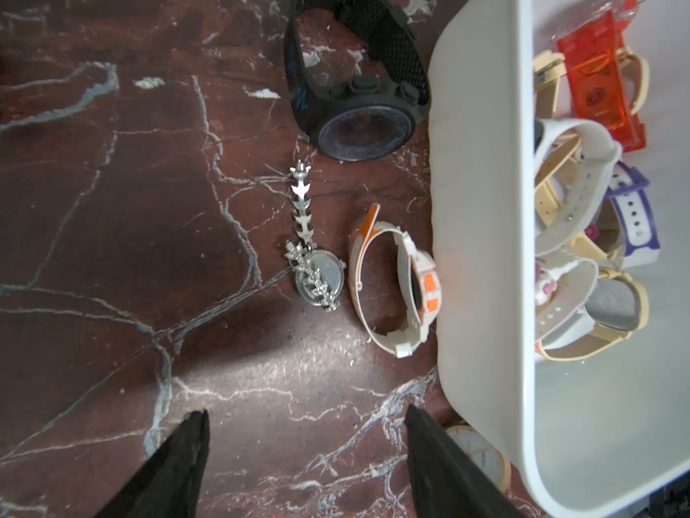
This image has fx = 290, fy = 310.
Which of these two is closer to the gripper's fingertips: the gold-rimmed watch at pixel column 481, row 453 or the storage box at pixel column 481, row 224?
The storage box
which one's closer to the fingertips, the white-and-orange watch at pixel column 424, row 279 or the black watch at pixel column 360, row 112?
The white-and-orange watch
